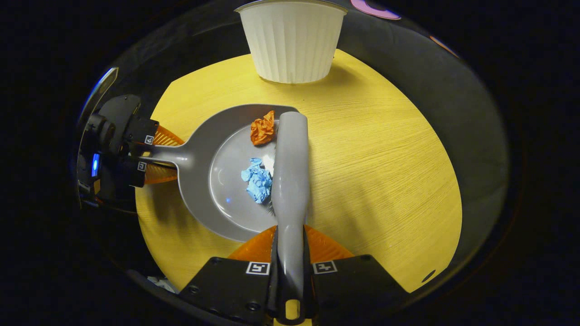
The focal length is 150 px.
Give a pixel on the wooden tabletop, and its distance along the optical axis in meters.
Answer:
[385,172], 0.223 meters

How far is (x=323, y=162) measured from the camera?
231 millimetres

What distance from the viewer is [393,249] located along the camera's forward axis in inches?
6.82

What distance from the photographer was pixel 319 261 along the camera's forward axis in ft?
0.248

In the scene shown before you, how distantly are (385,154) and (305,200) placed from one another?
0.702 ft

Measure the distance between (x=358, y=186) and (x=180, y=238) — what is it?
353 mm

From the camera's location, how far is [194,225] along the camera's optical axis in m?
0.202

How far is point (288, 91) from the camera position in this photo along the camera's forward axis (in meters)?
0.295

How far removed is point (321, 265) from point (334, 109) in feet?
0.989

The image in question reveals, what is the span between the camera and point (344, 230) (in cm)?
19.4

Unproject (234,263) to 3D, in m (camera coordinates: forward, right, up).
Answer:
(0.066, -0.035, -0.068)

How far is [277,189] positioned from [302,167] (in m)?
0.030

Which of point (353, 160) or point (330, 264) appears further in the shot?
point (353, 160)

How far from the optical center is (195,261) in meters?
0.178

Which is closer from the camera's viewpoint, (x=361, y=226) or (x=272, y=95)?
(x=361, y=226)

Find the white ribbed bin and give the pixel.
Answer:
(292, 40)

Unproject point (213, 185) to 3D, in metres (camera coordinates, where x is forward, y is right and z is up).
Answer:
(0.204, -0.121, -0.034)

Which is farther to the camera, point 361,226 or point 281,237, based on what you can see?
point 361,226

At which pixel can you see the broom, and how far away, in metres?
(290, 172), 0.121 metres

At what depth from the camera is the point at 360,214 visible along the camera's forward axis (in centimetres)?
20.1
